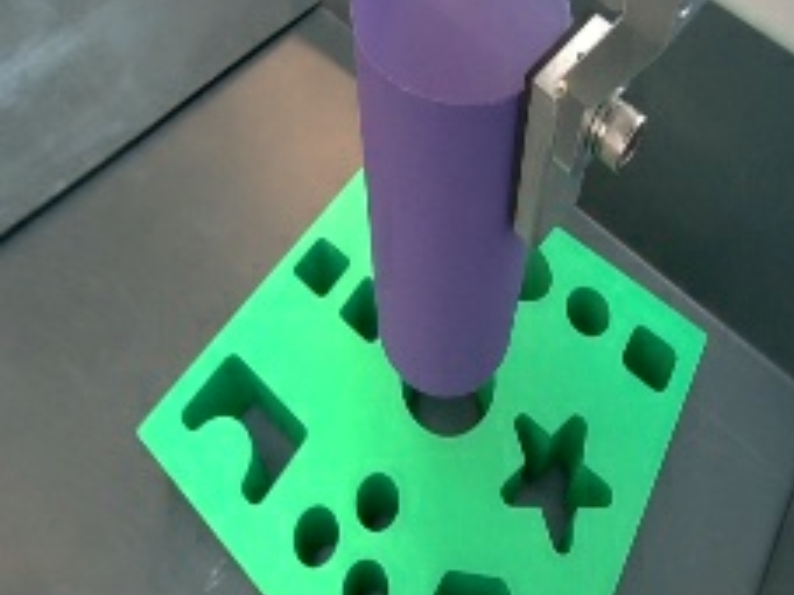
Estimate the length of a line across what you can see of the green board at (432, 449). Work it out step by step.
Real span ≈ 24.2 cm
Opposite edges: (196, 361), (635, 526)
Span in the image = √((635 − 196)² + (526 − 361)²) = 469 px
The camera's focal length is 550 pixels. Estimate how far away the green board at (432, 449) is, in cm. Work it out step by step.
Distance = focal length × real span ÷ span in the image = 550 × 24.2 ÷ 469 = 28.4 cm
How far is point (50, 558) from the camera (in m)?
0.301
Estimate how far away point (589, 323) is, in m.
0.352
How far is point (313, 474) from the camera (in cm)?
27.7
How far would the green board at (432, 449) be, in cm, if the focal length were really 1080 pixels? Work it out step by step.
Distance = focal length × real span ÷ span in the image = 1080 × 24.2 ÷ 469 = 55.7 cm
